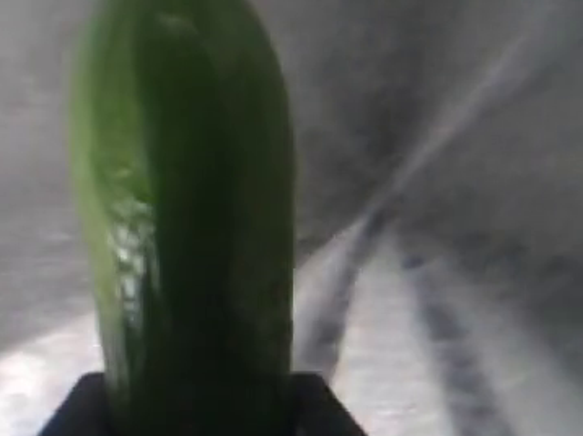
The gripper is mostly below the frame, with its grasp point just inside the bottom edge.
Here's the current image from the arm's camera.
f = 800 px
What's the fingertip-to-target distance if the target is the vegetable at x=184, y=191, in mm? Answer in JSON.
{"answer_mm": 44}

